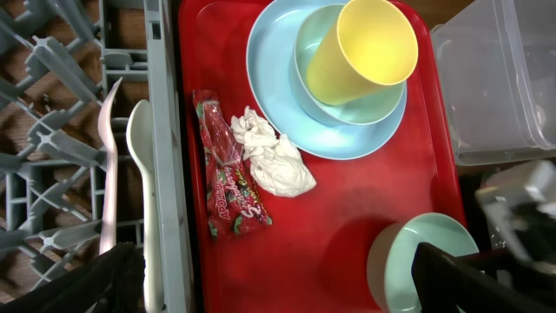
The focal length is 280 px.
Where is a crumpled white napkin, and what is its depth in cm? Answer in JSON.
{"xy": [274, 161], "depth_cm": 23.9}
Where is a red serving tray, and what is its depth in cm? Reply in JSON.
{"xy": [348, 209], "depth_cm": 29.4}
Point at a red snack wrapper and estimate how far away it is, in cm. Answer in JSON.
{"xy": [228, 169], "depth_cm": 25.3}
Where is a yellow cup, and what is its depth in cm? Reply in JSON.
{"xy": [365, 52], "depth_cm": 24.7}
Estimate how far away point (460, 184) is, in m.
0.347
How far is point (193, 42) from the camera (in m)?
0.266
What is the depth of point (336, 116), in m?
0.297
